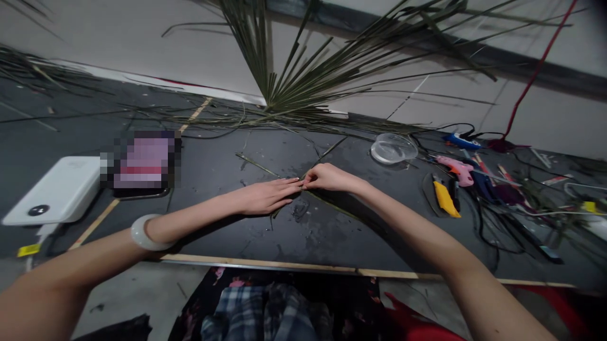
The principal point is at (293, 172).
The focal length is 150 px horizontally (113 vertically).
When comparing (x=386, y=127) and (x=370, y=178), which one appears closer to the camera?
(x=370, y=178)

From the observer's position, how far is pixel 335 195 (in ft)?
1.094

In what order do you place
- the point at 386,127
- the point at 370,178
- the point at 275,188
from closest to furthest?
the point at 275,188 → the point at 370,178 → the point at 386,127

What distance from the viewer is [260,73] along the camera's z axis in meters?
0.378

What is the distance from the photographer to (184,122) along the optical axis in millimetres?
394

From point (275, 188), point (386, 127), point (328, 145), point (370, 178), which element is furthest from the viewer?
point (386, 127)

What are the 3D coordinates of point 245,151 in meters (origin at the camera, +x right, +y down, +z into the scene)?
(-0.119, -0.068, 0.370)

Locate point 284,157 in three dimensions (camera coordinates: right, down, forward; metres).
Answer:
(-0.025, -0.051, 0.377)

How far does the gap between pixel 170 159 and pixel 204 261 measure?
0.276m

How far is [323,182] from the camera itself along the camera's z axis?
0.905 feet

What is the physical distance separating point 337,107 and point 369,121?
0.426ft

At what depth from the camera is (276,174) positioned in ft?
1.128

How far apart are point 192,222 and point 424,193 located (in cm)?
51.8

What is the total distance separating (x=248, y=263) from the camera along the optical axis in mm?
242

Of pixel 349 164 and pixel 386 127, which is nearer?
pixel 349 164

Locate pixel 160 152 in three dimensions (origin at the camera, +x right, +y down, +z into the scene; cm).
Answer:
(-27.7, -5.6, 31.1)

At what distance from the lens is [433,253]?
21.2 centimetres

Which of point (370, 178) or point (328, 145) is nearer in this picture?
point (370, 178)

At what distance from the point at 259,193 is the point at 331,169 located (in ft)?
0.464

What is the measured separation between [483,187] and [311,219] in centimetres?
55.1

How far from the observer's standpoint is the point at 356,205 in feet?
1.078

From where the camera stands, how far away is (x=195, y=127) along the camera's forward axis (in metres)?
0.394

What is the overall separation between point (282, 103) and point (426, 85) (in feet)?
1.381
